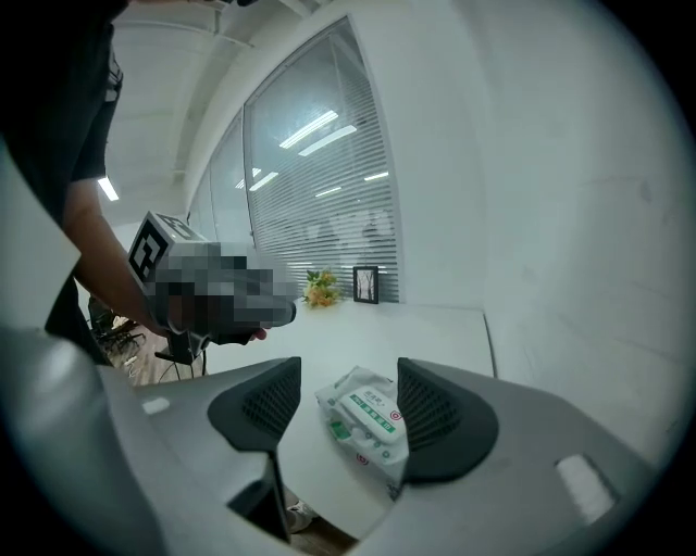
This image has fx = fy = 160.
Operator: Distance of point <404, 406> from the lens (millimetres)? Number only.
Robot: 81
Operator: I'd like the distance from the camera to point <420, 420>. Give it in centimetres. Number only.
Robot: 6.5
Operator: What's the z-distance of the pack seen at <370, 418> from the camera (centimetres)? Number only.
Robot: 18.7
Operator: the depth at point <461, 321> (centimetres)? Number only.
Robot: 45.2
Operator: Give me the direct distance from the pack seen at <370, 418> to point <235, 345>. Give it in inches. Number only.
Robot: 19.7
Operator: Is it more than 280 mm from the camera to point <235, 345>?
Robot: Yes
